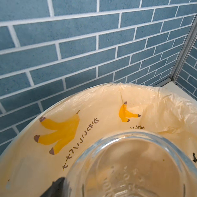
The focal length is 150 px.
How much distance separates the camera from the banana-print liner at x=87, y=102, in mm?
214 mm or so.
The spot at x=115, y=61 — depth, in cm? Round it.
Depth: 43 cm.
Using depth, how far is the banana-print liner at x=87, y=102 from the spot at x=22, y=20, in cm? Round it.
~16 cm
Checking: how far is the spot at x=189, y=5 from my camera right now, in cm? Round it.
I'd estimate 46 cm.
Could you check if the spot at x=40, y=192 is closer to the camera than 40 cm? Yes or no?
yes
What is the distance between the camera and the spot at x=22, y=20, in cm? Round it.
Roughly 26 cm from the viewpoint.
